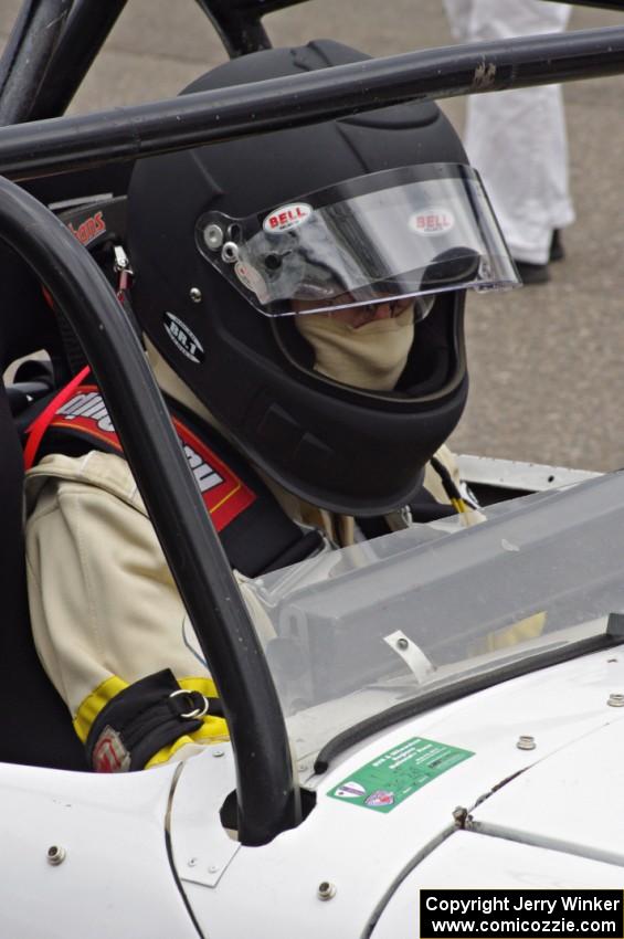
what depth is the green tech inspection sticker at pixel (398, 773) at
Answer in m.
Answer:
1.235 m.
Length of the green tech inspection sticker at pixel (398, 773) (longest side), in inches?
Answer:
2.9 in.
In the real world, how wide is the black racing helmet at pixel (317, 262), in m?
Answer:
0.242 m.
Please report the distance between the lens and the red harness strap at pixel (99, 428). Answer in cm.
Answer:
153.1 cm.
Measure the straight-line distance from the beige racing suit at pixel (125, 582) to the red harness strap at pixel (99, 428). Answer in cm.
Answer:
12.5 cm.
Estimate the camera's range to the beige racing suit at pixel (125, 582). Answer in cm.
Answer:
145.2 cm.
